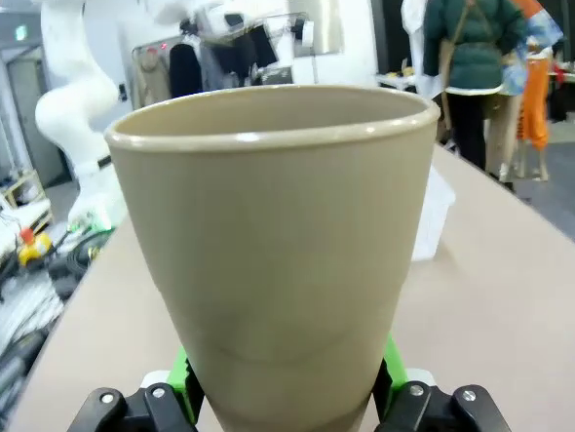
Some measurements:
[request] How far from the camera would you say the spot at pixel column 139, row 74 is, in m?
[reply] 3.408
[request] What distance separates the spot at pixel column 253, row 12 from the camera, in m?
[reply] 0.386
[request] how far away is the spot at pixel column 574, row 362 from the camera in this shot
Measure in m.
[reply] 0.189
